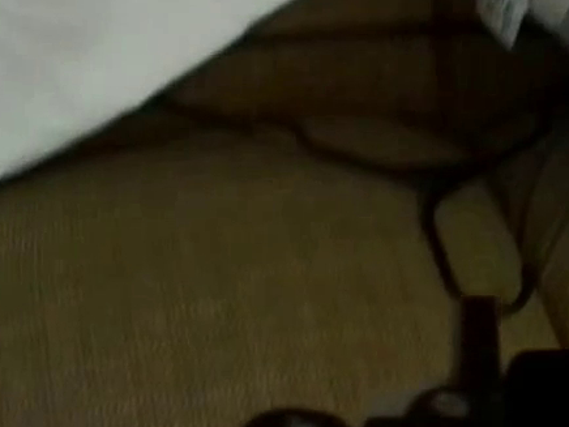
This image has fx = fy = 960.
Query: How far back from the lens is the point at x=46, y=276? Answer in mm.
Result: 563 millimeters.
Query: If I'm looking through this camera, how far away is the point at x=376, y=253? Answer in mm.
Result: 574 millimeters.
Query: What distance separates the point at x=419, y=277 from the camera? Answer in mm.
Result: 568 millimeters.
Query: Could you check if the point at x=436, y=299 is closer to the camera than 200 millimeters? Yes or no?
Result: No.
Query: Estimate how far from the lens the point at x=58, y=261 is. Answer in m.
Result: 0.569 meters.
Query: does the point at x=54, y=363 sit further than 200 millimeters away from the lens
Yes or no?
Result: Yes.
